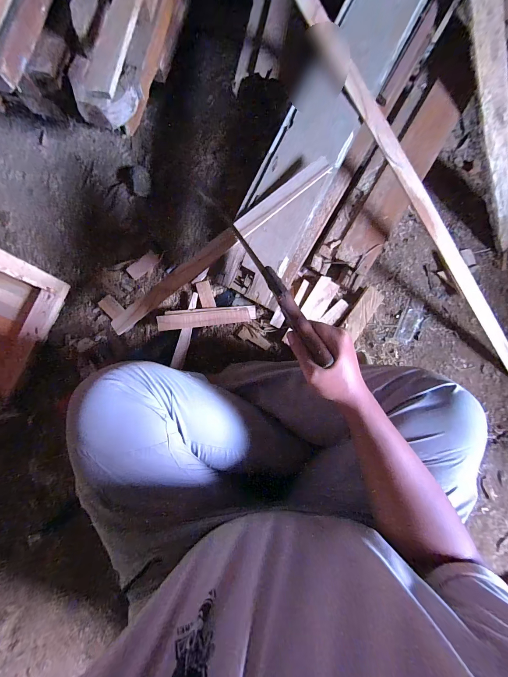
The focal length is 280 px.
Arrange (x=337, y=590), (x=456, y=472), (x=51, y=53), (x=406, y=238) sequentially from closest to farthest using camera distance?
(x=337, y=590) → (x=456, y=472) → (x=51, y=53) → (x=406, y=238)

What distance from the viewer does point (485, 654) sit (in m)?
0.204

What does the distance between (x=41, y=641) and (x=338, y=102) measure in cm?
120.9

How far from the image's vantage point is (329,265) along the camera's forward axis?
2.251 ft

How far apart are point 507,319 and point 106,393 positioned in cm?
98.5

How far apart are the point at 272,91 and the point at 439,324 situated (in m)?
0.665

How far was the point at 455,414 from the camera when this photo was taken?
16.03 inches

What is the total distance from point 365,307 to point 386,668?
617 mm

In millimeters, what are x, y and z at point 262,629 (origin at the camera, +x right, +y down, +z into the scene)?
(7, 223, 211)

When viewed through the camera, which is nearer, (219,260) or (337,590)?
(337,590)

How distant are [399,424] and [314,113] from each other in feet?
1.860

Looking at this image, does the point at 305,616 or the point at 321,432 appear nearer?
the point at 305,616

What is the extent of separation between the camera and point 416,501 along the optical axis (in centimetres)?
35.6

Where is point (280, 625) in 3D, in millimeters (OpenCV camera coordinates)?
(20, 224, 214)

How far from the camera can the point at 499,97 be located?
623 mm

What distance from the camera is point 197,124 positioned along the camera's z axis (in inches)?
28.70

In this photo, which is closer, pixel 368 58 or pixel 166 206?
pixel 368 58

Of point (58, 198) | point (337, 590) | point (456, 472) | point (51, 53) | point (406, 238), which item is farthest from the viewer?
point (406, 238)

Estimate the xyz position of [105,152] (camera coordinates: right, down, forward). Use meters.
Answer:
(-0.381, -0.477, 0.705)

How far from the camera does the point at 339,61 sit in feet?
1.624

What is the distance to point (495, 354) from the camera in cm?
68.6

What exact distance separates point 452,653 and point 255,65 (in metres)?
0.859

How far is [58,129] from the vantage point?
0.678 metres
